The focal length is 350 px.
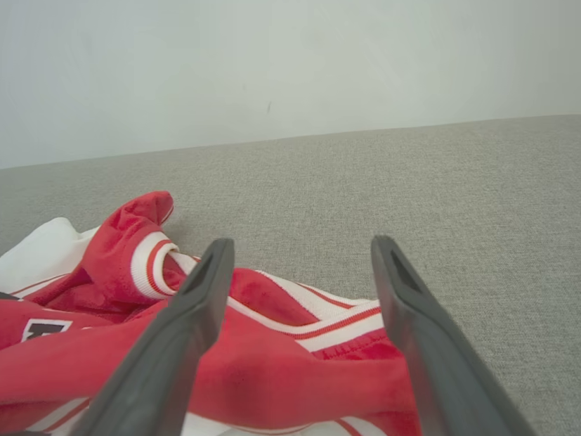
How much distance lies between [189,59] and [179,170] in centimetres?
28.2

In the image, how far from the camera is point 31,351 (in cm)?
13.9

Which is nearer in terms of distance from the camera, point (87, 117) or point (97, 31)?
point (97, 31)

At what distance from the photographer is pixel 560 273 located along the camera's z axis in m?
0.185

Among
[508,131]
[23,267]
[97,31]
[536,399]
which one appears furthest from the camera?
[97,31]

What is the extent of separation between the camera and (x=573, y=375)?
0.140 metres

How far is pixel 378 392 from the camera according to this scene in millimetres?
120

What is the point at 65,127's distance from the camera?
2.166 feet

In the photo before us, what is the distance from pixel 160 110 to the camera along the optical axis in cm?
62.2

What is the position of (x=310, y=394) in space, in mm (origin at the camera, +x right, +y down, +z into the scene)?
(7, 64, 121)

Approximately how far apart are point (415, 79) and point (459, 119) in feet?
0.334

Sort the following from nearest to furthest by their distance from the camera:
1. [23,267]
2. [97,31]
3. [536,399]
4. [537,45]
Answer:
[536,399]
[23,267]
[537,45]
[97,31]

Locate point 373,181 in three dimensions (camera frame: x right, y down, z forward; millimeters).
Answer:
(72, -31, 295)

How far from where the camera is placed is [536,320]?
16.4 cm

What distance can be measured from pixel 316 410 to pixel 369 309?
5.9cm

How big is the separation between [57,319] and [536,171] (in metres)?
0.350

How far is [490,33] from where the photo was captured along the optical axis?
1.629 ft

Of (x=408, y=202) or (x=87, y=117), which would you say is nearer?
(x=408, y=202)

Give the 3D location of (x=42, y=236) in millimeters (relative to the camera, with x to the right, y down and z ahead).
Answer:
(-178, 14, 255)

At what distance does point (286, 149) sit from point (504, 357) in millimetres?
308

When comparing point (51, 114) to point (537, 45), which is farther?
point (51, 114)

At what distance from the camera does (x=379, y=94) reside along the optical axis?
1.841 feet

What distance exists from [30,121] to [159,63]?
287 millimetres
